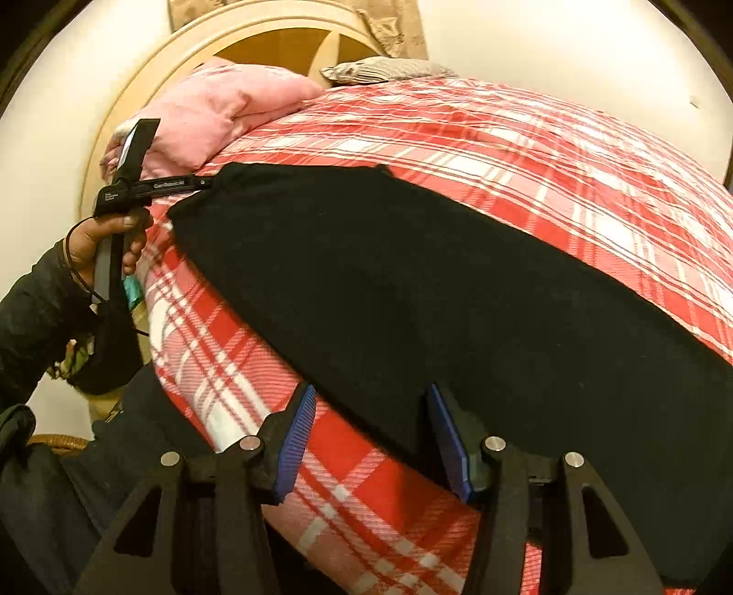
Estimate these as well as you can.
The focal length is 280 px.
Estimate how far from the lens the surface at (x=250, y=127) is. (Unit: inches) 21.2 in
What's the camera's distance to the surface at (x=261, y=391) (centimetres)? 15.4 cm
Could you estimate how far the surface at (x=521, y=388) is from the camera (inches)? 4.5 in
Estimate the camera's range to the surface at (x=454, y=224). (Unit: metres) 0.179 m
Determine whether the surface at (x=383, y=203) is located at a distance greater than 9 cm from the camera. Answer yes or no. Yes
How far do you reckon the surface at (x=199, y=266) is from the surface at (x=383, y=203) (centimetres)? 17.4 cm
